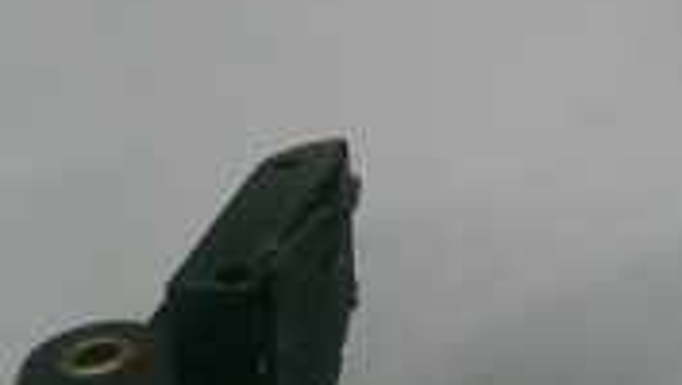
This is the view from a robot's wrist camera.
Prompt: how far away is the spot at 398,128 from the camera in this shot
Measure in cm.
Response: about 15.2 cm

Prompt: Which is at less depth: the spot at 495,5 or the spot at 622,294?
Response: the spot at 622,294

Prompt: How far off is the spot at 568,82 from whoever took this picture, in cm?
Response: about 15.7 cm

Prompt: At what distance from the camera does the spot at 317,232 appear, in cm?
Response: about 8.6 cm

Prompt: depth from camera for the spot at 125,94
Measure in cm.
Response: about 16.1 cm

Prompt: What is the distance between the camera and the spot at 129,63, in cm?
Response: about 16.6 cm

Prompt: I'm wondering how far the spot at 568,82 is from the spot at 317,232. Measure in cm.
Response: about 8.9 cm

